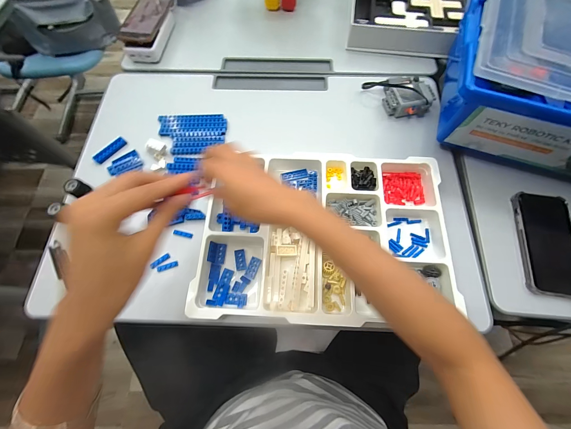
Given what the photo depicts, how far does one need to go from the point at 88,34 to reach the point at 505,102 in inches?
50.33

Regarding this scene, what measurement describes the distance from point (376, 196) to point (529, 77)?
0.788 ft

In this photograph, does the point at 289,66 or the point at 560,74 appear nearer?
the point at 560,74

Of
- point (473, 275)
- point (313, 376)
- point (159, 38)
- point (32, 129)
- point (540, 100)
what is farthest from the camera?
point (32, 129)

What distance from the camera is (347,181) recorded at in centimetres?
40.7

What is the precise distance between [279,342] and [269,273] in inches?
10.16

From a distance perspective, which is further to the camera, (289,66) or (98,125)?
(289,66)

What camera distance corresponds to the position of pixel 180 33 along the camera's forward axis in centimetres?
56.5

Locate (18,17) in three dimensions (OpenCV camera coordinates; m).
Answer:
(-0.832, -0.613, 0.771)

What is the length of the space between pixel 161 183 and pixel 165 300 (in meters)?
0.23

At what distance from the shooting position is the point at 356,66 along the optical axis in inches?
20.96

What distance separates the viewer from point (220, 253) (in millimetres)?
392

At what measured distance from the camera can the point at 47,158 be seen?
0.88 m

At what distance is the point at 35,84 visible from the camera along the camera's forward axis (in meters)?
1.20

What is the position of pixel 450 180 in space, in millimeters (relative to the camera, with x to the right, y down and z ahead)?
(296, -61, 442)

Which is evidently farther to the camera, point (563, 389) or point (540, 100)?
point (563, 389)

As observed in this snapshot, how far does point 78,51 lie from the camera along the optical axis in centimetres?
93.2

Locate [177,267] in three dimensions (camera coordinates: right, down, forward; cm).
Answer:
(-17.2, 8.4, 39.3)

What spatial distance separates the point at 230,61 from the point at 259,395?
2.139ft

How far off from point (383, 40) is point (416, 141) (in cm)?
24.0

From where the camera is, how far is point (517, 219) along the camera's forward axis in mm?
405

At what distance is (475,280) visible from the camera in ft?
1.25

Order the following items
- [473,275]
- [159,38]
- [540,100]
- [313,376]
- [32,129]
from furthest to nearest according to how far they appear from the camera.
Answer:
[32,129] > [159,38] > [313,376] > [473,275] > [540,100]
